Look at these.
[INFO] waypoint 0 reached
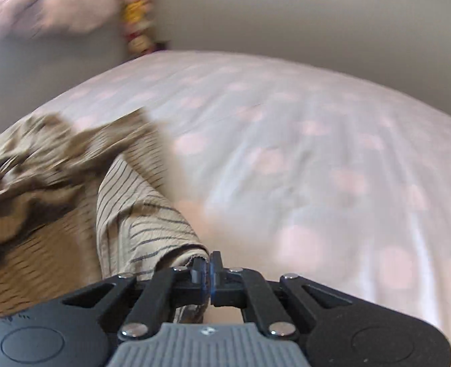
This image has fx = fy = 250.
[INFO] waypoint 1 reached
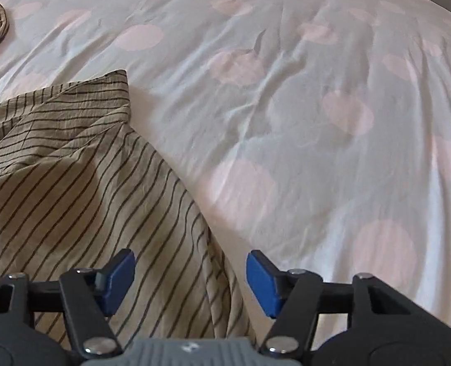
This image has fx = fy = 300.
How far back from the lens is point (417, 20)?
Maybe 619 mm.

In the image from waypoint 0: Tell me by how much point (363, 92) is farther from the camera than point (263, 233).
Point (363, 92) is 526 mm farther back.

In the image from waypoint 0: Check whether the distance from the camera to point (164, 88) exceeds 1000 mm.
No.

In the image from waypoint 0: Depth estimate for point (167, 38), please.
Maybe 1913 mm.

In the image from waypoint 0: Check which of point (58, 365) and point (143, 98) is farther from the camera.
Point (143, 98) lies farther out.

